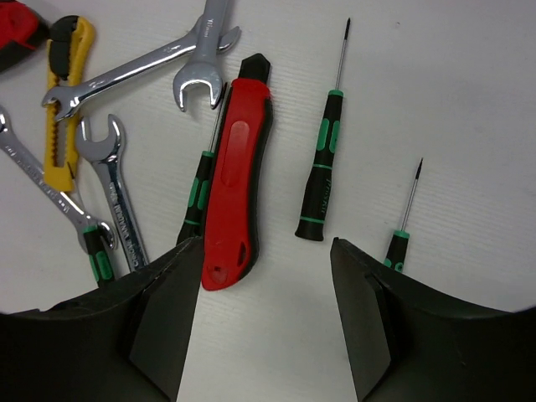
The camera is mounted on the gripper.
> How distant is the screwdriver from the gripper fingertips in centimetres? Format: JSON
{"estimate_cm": 7.9}
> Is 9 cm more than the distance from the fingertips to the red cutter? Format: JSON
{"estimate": true}
